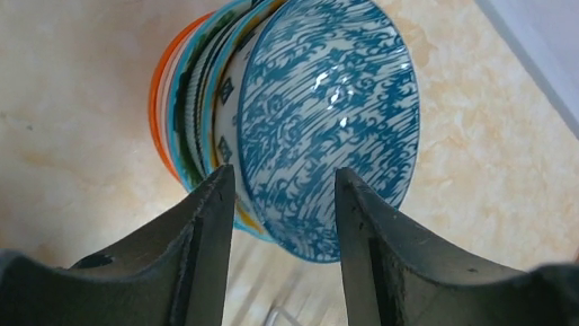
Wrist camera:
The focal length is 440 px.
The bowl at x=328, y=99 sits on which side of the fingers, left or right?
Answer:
The answer is right.
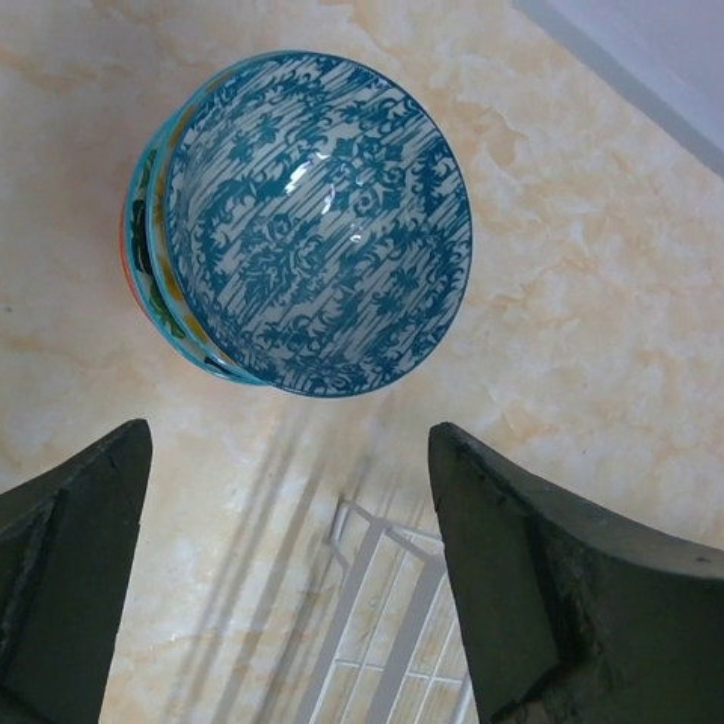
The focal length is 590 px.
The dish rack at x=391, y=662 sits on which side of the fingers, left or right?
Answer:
The answer is right.
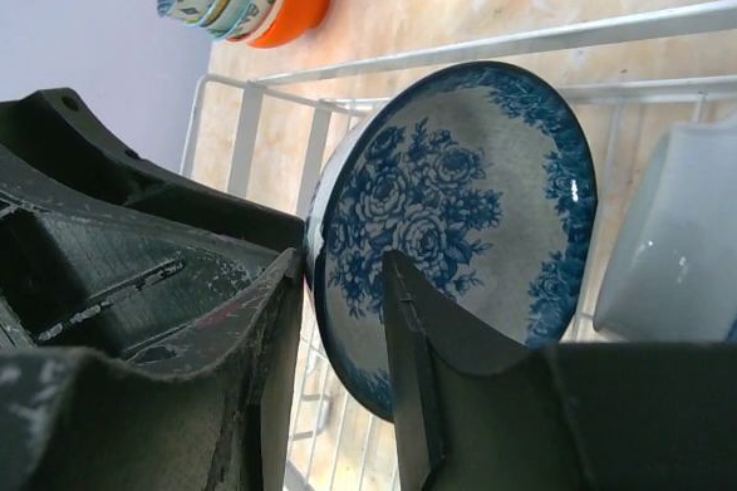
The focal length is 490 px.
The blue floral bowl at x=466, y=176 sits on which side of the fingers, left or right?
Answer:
The answer is right.
